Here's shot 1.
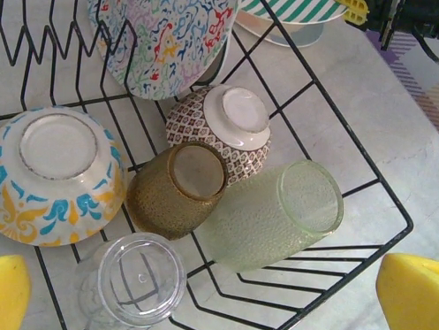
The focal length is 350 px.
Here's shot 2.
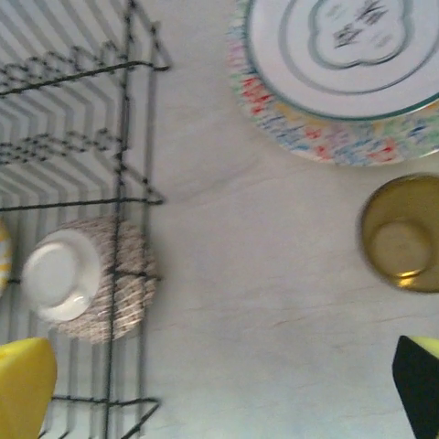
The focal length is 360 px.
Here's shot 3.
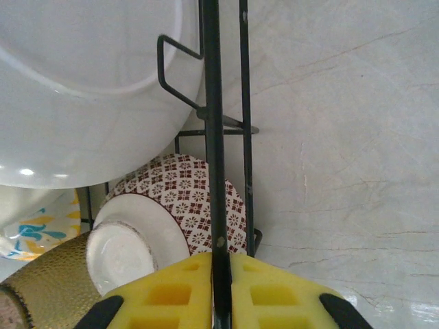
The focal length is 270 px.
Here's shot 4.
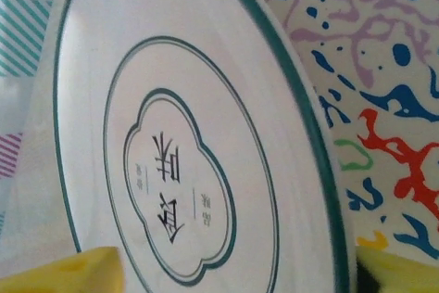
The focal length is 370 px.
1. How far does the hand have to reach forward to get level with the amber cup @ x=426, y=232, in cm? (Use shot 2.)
18.0 cm.
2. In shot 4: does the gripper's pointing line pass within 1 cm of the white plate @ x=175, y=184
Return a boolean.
False
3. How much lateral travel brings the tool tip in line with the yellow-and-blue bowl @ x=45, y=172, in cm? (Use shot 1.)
Left: 10.6 cm.
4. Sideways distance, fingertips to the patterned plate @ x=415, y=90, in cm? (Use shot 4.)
Right: 4.8 cm.
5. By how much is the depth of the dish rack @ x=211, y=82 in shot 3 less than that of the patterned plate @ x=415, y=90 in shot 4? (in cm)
2.8 cm.
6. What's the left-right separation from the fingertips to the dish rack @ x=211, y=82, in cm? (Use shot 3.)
Left: 0.3 cm.
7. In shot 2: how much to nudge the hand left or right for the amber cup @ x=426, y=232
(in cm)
Right: 16.1 cm.
